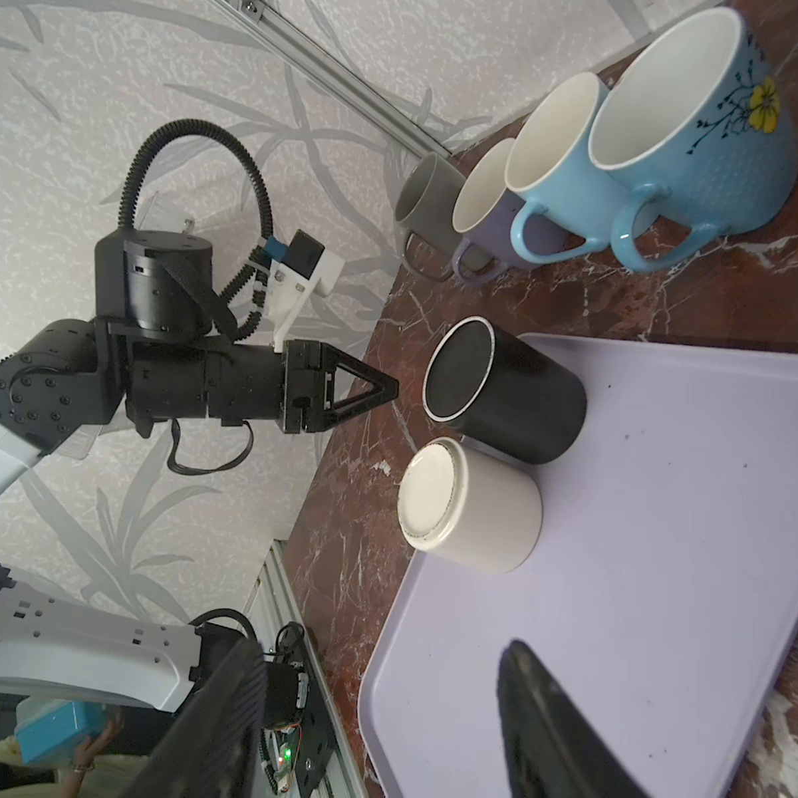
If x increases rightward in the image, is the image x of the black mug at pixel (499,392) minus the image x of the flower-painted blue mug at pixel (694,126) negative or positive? negative
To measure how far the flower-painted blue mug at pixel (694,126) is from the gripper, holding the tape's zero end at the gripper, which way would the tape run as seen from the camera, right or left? right
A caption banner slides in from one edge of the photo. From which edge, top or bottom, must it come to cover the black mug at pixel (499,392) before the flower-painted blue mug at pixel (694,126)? bottom
